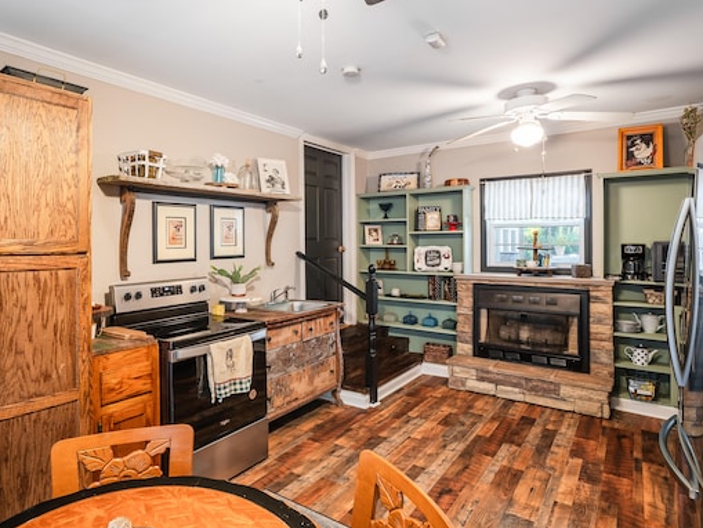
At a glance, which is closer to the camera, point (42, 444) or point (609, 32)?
point (42, 444)

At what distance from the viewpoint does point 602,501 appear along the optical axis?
8.76 feet

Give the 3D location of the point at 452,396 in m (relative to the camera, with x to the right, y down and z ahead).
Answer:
(0.96, 1.27, 4.36)

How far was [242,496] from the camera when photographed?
1.29 meters

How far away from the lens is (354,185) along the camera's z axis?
5.38 meters

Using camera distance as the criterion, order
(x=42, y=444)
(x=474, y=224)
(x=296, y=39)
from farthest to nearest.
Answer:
(x=474, y=224) → (x=296, y=39) → (x=42, y=444)

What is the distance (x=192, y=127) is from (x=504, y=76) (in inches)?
92.3

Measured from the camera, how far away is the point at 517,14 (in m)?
2.25

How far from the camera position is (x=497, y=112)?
3.94m

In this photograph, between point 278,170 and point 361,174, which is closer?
point 278,170

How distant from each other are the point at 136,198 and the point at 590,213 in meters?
4.06

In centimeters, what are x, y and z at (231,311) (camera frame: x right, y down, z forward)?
(-99, 39, 353)

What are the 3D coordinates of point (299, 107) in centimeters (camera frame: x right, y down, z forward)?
(-45, -133, 365)

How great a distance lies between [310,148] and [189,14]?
2748 millimetres

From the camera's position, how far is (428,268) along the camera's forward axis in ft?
16.8

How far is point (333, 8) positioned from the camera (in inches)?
82.8

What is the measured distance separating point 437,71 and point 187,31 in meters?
1.61

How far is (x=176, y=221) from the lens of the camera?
3.26 m

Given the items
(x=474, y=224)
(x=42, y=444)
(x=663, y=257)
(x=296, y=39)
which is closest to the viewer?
(x=42, y=444)

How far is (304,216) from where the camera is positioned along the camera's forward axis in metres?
4.62

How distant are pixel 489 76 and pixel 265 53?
1.56 m

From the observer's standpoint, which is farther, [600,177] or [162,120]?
[600,177]

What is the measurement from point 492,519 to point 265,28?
290 centimetres
